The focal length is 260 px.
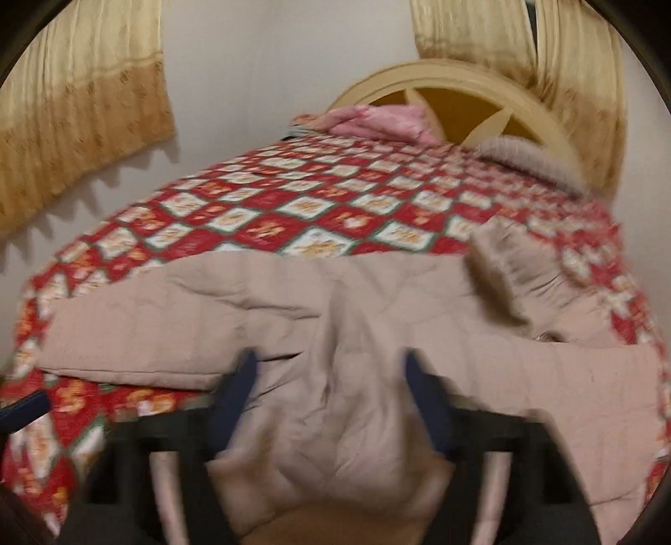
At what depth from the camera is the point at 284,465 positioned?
0.138 meters

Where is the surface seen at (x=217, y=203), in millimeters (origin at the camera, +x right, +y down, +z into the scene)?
(-245, -184, 513)

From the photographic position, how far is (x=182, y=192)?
59.4 cm

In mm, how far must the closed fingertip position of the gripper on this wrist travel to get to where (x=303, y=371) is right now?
76

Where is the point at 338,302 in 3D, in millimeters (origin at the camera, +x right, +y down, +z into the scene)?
(10, 16, 250)

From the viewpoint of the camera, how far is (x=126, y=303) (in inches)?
10.02

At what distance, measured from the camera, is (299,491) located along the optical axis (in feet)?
0.415

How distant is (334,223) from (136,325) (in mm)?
332

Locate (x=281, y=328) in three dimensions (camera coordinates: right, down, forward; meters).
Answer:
(-0.042, 0.038, 0.227)

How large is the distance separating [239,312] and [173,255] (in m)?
0.217

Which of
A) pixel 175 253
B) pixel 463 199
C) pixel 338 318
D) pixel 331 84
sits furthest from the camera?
pixel 331 84

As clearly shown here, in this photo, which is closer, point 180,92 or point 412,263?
point 412,263

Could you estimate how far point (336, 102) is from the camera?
56.33 inches

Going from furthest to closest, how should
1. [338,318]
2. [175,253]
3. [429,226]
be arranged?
[429,226], [175,253], [338,318]

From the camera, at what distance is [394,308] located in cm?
25.2

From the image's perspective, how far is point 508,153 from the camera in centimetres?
85.0

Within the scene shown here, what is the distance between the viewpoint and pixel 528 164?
810 mm

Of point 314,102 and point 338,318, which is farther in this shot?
point 314,102

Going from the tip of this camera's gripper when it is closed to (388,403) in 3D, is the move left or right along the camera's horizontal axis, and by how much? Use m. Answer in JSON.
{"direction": "right", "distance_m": 0.042}

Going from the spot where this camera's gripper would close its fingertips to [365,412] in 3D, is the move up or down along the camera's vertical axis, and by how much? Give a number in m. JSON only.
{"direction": "down", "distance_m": 0.053}

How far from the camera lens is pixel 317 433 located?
158 millimetres

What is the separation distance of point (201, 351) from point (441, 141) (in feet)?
5.214

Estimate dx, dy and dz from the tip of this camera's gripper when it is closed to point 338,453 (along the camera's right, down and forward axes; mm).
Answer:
(5, 74, 16)

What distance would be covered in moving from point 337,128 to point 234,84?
3.209ft

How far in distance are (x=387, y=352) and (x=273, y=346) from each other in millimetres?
97

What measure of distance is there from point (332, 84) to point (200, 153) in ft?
3.321

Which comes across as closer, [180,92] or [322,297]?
[322,297]
